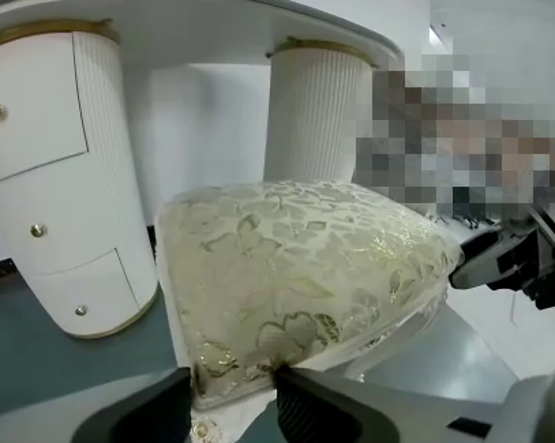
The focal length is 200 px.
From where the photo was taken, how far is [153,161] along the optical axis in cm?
53.8

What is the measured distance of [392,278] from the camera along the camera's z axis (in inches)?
5.32

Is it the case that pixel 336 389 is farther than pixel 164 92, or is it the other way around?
pixel 164 92

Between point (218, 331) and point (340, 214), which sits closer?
point (218, 331)

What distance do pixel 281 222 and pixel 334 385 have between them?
0.109 meters

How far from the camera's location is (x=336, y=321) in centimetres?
10.6

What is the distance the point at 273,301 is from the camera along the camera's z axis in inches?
4.05

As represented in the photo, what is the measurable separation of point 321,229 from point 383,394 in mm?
111

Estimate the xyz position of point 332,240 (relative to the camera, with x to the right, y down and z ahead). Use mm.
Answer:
(39, 13, 147)

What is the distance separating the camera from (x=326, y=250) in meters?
0.138

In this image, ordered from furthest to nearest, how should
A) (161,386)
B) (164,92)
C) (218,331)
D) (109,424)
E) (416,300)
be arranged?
(164,92) → (416,300) → (218,331) → (161,386) → (109,424)

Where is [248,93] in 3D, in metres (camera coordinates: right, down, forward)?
(-0.069, -0.374, 0.571)

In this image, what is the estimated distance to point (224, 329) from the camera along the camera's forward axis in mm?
89

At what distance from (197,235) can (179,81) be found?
1.858ft

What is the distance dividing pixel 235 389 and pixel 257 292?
5.2cm

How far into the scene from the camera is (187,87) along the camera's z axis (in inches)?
19.80

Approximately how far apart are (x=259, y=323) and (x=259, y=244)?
0.052m

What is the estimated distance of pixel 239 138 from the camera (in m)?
0.623

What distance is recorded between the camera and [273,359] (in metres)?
0.087

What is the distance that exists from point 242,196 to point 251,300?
9.9 cm

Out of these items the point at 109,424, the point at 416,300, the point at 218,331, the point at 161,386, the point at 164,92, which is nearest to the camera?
the point at 109,424

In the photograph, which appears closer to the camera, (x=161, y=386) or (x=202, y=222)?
(x=161, y=386)

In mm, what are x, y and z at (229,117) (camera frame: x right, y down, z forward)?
(-131, -315, 596)
